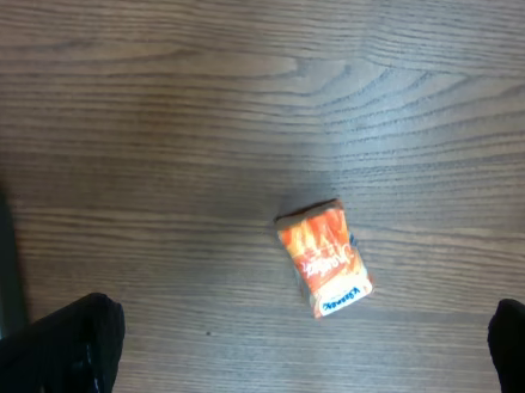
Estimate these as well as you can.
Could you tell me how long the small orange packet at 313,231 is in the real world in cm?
7.7
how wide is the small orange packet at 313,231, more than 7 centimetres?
no
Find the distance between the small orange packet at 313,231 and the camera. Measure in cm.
27.5
